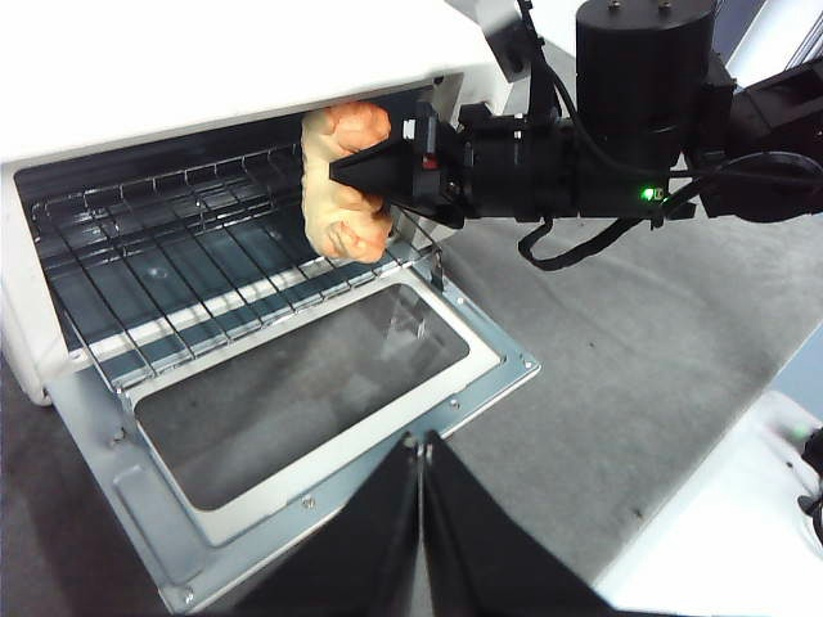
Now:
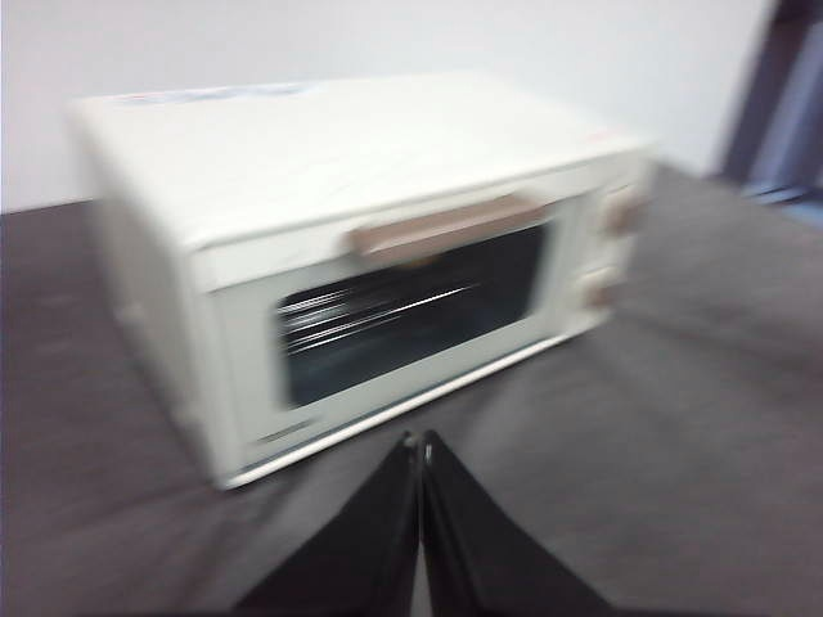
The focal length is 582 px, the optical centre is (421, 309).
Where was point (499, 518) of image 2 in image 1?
on the gripper
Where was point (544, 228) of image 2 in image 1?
hidden
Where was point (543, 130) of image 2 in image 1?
[409, 27]
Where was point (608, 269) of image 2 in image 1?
hidden
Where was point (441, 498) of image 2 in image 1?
on the gripper
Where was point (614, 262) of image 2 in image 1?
hidden
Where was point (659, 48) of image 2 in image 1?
out of view
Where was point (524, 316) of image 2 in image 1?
hidden
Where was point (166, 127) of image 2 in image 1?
out of view
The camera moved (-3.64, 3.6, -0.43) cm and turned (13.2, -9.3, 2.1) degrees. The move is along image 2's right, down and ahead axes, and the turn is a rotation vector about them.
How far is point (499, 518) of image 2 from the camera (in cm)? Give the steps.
Same point in image 1: it moves with the camera, so can't triangulate
Estimated depth ≈ 8.5 cm
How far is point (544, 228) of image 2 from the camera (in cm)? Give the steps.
Same point in image 1: hidden, so can't triangulate
Estimated depth ≈ 42.5 cm
